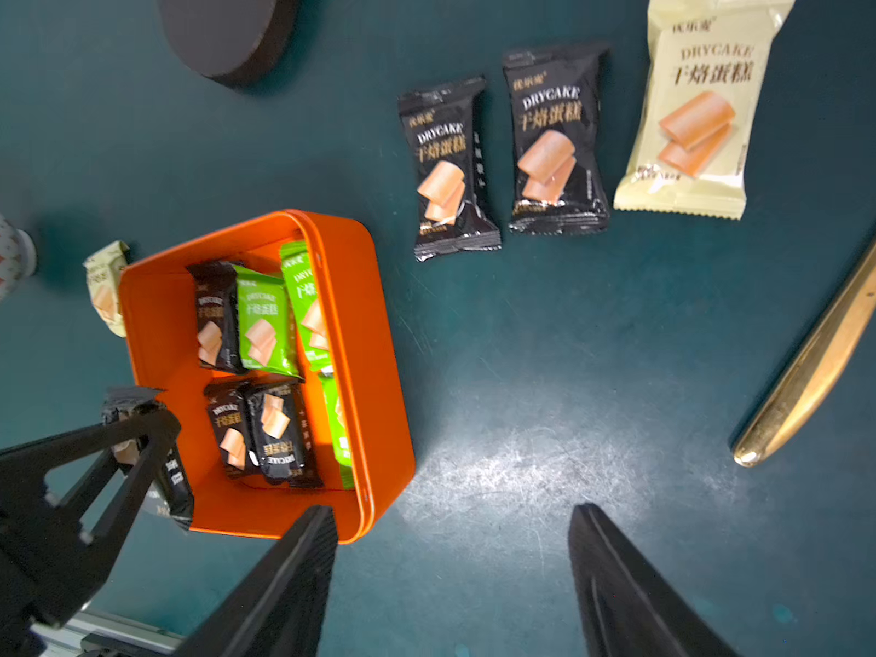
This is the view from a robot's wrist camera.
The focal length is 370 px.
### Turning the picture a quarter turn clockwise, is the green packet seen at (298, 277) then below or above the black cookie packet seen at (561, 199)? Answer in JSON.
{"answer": "above"}

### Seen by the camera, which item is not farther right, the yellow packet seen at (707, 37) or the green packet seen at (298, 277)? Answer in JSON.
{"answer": "the green packet"}

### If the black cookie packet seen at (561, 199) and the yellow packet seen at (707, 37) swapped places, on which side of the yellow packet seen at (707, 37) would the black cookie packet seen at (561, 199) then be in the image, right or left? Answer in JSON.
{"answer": "right"}

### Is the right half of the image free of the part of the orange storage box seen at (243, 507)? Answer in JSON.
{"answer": "yes"}

